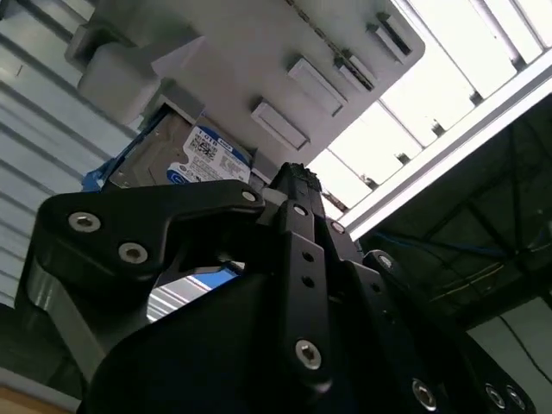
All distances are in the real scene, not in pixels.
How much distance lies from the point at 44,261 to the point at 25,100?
1.049 ft

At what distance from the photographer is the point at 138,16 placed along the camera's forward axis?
0.863ft

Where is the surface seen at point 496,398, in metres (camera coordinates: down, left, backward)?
(0.044, -0.050, -0.077)

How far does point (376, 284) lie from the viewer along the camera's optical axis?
9.5 cm

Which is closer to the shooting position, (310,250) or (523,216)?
(310,250)

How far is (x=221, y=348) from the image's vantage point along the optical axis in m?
0.065

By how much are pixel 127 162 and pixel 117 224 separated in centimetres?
13.0

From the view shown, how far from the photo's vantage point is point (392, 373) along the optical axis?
0.219 feet

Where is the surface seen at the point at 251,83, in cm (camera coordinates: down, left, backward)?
(-10.3, 1.9, -28.8)

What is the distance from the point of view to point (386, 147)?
0.327m

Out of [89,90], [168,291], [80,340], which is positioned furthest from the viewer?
[168,291]

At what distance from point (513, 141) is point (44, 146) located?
132.1 cm

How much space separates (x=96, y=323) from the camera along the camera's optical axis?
64mm

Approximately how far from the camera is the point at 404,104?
12.00 inches

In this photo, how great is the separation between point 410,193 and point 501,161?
3.496ft

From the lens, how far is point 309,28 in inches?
10.45

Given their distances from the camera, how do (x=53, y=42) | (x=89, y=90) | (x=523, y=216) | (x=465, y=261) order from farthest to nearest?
(x=465, y=261) > (x=523, y=216) > (x=53, y=42) > (x=89, y=90)

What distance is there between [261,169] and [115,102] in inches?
5.98

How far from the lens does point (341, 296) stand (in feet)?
0.316

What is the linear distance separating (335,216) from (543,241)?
138.8cm

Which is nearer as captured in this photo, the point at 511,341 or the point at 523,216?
the point at 523,216

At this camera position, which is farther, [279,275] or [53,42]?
[53,42]

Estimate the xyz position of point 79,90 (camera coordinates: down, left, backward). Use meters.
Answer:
(-0.055, 0.093, -0.162)
